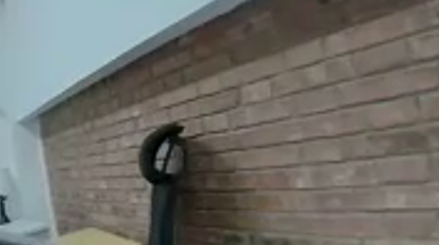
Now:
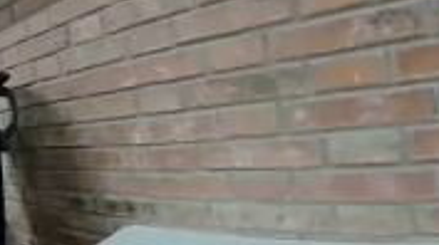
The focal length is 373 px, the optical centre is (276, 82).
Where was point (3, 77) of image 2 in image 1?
[179, 129]
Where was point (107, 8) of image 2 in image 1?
[277, 76]
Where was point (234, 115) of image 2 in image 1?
[389, 164]
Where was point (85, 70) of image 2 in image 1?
[254, 126]
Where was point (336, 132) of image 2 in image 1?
out of view
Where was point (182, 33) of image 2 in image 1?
[345, 98]
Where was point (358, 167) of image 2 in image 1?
out of view
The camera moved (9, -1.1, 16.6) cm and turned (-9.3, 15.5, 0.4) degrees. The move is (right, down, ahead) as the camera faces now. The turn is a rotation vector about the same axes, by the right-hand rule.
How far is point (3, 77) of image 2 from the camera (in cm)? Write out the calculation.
In image 1: (179, 129)
Lens distortion: too large to triangulate
Depth by eye ≈ 72.4 cm
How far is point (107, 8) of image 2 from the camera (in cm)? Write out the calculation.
In image 1: (277, 76)
Lens distortion: too large to triangulate
Depth by eye ≈ 66.9 cm
